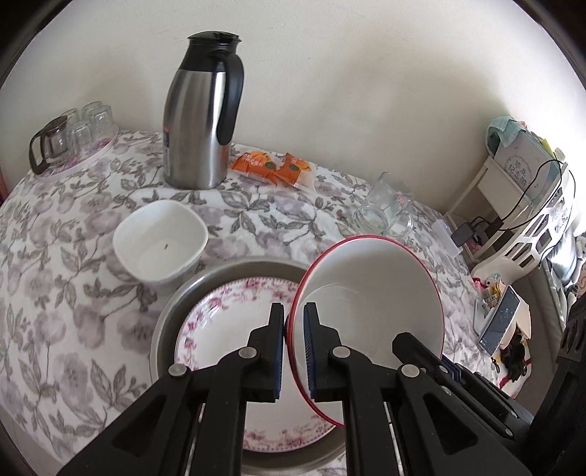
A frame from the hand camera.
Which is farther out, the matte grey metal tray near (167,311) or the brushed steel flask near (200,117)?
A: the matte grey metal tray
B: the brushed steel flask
B: the brushed steel flask
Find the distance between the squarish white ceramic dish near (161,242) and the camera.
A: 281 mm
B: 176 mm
A: 281 mm
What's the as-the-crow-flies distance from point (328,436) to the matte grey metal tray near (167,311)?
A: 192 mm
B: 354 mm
A: 192 mm
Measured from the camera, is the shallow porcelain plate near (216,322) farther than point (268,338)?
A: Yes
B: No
A: Yes
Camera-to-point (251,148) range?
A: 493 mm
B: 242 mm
A: 493 mm
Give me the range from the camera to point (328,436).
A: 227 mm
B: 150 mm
B: 150 mm
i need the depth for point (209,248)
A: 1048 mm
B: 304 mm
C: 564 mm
B: 304 mm
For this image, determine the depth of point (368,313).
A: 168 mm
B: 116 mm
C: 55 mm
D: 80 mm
A: 168 mm
